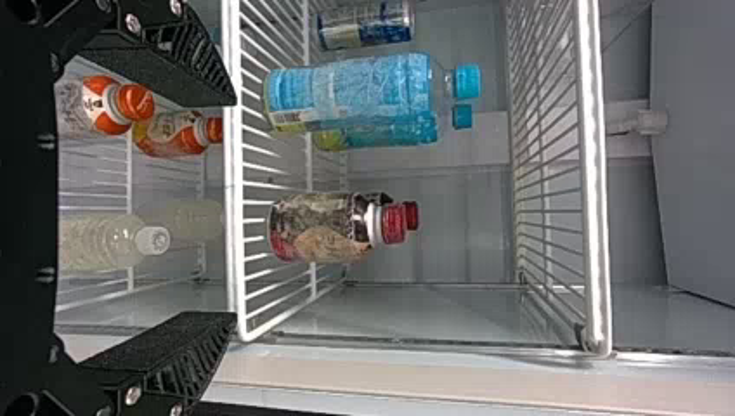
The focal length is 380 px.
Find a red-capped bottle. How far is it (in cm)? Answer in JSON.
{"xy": [101, 104], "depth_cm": 39.4}
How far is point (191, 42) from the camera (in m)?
0.14
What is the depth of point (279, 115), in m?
0.37
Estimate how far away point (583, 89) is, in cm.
26.3
